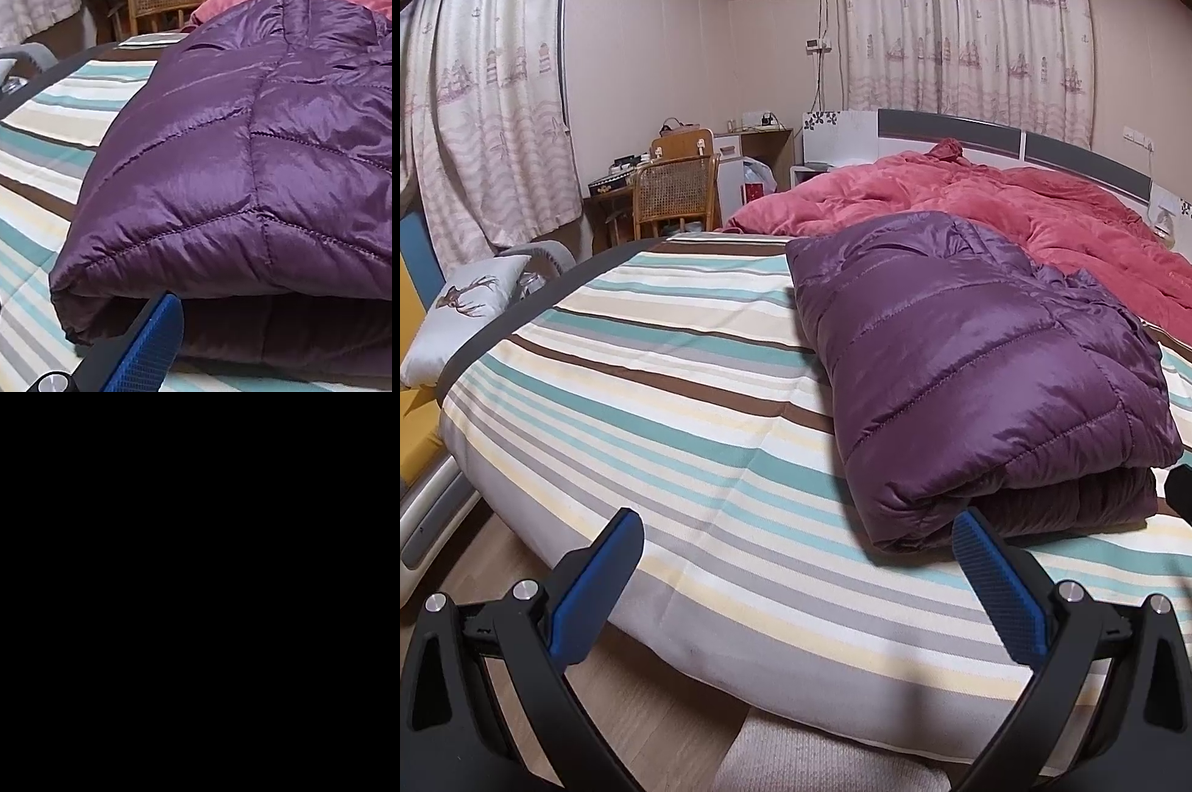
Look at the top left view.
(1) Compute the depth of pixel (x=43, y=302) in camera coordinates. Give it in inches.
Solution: 11.6 inches
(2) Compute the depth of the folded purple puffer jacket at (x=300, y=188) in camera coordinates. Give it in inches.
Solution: 6.0 inches
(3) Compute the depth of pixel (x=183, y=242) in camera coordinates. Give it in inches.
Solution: 6.5 inches
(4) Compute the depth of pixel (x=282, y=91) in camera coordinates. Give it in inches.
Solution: 7.6 inches
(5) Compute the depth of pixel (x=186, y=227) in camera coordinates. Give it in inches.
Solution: 6.5 inches
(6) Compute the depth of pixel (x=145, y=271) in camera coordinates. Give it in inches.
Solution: 6.9 inches
